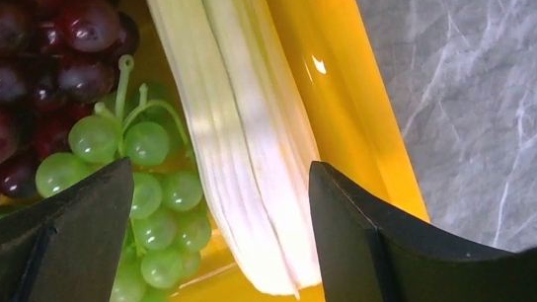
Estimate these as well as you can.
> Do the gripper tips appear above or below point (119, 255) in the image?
Above.
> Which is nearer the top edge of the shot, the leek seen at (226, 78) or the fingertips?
The leek seen at (226, 78).
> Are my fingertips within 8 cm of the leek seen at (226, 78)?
Yes.
